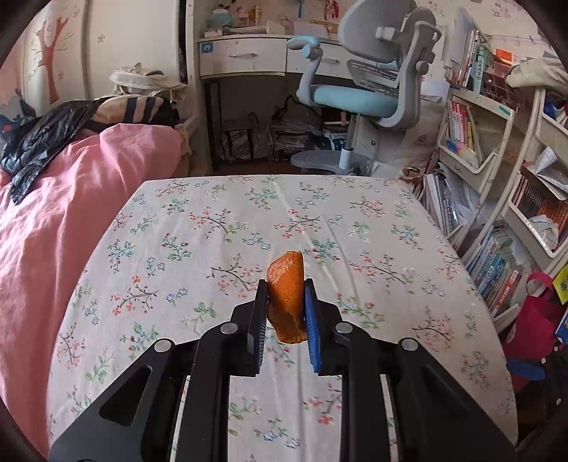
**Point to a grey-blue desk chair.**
(369, 85)

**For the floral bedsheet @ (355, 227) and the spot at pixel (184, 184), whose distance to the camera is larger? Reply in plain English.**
Measured from the camera, the farther of the floral bedsheet @ (355, 227) and the spot at pixel (184, 184) is the spot at pixel (184, 184).

